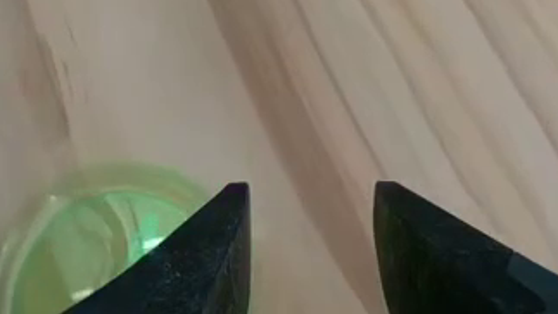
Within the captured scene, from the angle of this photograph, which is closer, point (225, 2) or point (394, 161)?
point (394, 161)

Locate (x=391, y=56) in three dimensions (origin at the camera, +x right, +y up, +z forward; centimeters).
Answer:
(6.8, 6.2, 34.0)

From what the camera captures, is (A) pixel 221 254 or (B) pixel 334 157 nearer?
(A) pixel 221 254

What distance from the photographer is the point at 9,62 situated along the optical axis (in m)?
0.359

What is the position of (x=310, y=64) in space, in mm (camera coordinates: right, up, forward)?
(19, 57, 343)

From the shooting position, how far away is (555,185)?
0.316 metres

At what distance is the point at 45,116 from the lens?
0.348 meters

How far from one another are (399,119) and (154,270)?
276 millimetres

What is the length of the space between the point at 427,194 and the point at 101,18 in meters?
0.233

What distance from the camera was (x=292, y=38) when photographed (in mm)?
347

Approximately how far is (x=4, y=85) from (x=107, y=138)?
0.082 metres

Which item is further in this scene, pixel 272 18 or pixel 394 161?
pixel 272 18

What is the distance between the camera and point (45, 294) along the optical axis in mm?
324

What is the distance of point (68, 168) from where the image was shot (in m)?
0.340

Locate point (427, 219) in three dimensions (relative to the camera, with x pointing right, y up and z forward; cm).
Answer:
(2.3, -1.0, 8.9)

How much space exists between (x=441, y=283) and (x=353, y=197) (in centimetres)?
24.6

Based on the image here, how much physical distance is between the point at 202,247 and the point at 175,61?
287 mm

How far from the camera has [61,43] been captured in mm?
359

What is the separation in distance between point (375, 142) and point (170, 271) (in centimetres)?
26.9

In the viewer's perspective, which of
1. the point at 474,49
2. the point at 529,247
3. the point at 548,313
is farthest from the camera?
the point at 474,49

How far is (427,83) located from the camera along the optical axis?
0.334 m

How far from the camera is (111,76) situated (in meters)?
0.351

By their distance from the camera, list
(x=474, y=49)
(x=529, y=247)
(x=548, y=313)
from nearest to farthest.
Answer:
(x=548, y=313) < (x=529, y=247) < (x=474, y=49)
